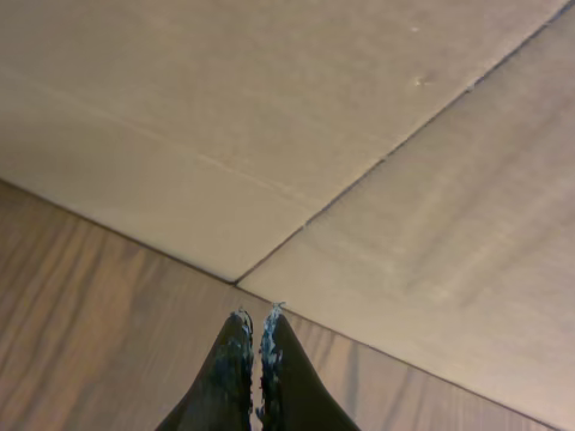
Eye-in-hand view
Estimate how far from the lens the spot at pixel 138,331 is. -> 299 millimeters
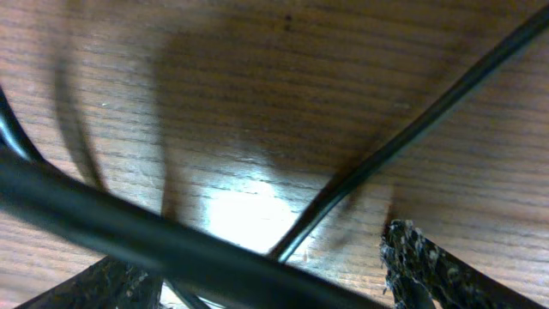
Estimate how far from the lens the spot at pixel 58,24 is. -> 76 millimeters
